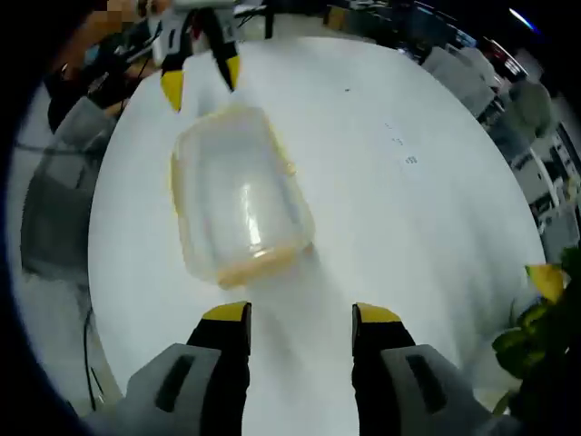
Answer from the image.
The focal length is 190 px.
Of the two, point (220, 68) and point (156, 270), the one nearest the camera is point (220, 68).
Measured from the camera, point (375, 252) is 21.9 centimeters away.
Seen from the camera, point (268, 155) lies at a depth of 26.0 centimeters.
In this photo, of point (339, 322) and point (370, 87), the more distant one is point (370, 87).
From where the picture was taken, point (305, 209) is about 23.4 centimeters away.
